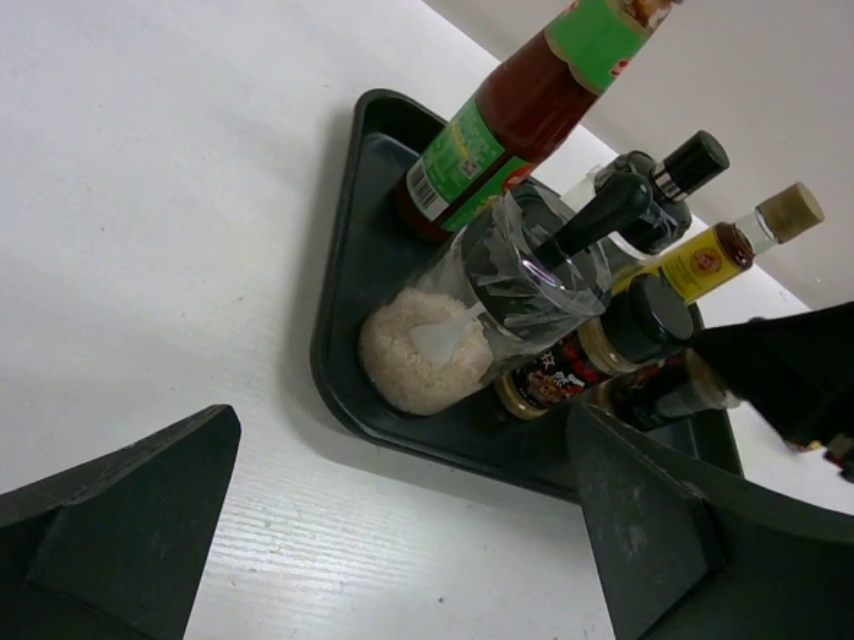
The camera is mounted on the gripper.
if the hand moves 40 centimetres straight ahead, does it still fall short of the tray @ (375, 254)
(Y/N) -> N
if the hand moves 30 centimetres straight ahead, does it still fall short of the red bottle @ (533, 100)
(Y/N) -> N
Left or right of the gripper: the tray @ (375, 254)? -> left
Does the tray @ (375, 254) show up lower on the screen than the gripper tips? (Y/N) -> N
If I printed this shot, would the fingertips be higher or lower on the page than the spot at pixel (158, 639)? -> higher
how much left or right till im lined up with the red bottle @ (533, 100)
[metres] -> right by 0.061 metres
